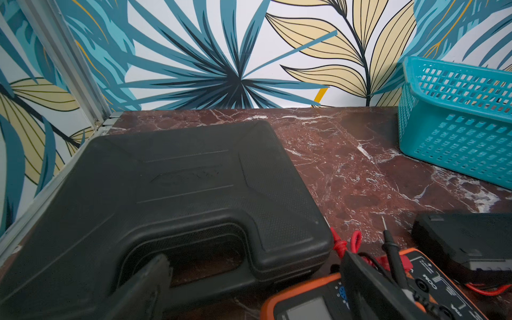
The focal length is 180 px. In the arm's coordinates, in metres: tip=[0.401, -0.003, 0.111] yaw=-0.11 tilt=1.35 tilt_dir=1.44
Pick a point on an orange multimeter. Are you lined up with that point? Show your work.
Orange multimeter: at (317, 300)
Spot straight below the gripper: (248, 311)
Error right in the image ≈ 0.049 m
Error up in the image ≈ -0.002 m
Image right, in the arm's axes = (cos(yaw), sin(yaw)) = (cos(-0.11), sin(-0.11)) = (0.994, -0.110)
Image up, in the arm's axes = (-sin(yaw), cos(yaw)) = (0.110, 0.994)
Move = error right * image right + error up * image up = 0.049 * (0.994, -0.110) + (-0.002) * (0.110, 0.994) = (0.048, -0.007) m
Goal = tip + move = (0.401, -0.003) + (0.048, -0.007) = (0.449, -0.010) m
Length of the move = sqrt(0.048^2 + (-0.007)^2) = 0.049 m
Lined up (within 0.02 m)? 0.049 >= 0.02, so no
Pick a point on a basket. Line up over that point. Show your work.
Basket: at (443, 116)
Spot straight below the gripper: (248, 311)
Error right in the image ≈ 0.264 m
Error up in the image ≈ 0.187 m
Image right, in the arm's axes = (cos(yaw), sin(yaw)) = (cos(-0.11), sin(-0.11)) = (0.994, -0.110)
Image up, in the arm's axes = (-sin(yaw), cos(yaw)) = (0.110, 0.994)
Move = error right * image right + error up * image up = 0.264 * (0.994, -0.110) + 0.187 * (0.110, 0.994) = (0.283, 0.157) m
Goal = tip + move = (0.401, -0.003) + (0.283, 0.157) = (0.684, 0.154) m
Length of the move = sqrt(0.283^2 + 0.157^2) = 0.324 m
Lined up before moving (within 0.02 m)? 0.324 >= 0.02, so no
